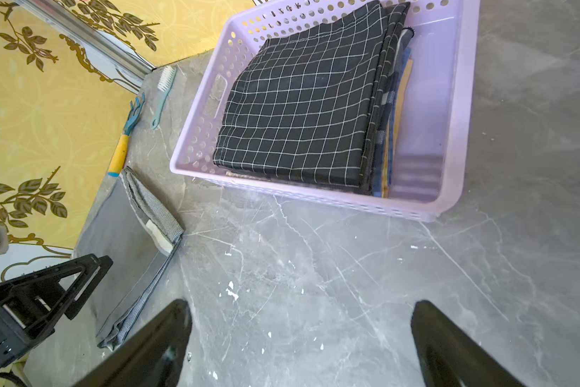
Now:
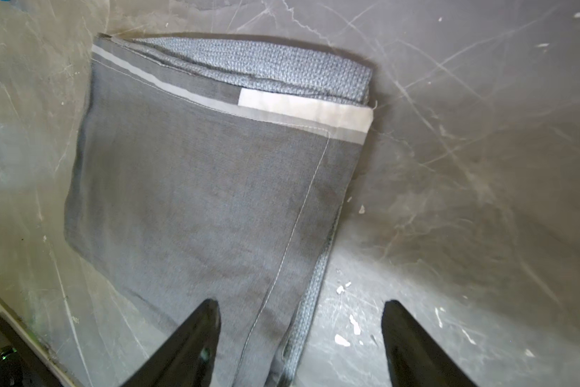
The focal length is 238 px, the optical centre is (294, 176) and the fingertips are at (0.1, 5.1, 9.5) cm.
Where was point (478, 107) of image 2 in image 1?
[376, 288]
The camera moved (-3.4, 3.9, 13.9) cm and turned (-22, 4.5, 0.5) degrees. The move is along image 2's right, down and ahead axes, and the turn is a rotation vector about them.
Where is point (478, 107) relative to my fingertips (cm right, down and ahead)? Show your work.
Match in image 1: (376, 288)
Lens distortion: small
Without the rotation = (376, 288) rotated by (22, -4.5, -0.5) degrees = (349, 187)
Parallax in x = 349 - 478 = -129 px
Pixels from centre = 349 - 294 = 55 px
Depth = (focal length * move right - pixels from centre * move ahead) / parallax = (238 * (-3.4) - 55 * 13.9) / (-129) = (-809.2 - 764.5) / (-129) = -1573.7 / (-129) = 12.2 cm
Right of the camera: about 9.4 cm
Down from the camera: about -3.3 cm
From the fingertips = (right, down, depth) - fingertips = (9.4, -3.3, 12.2) - (0.1, 5.1, 9.5) = (9.3, -8.4, 2.7) cm
Would the fingertips close on that exact spot? no
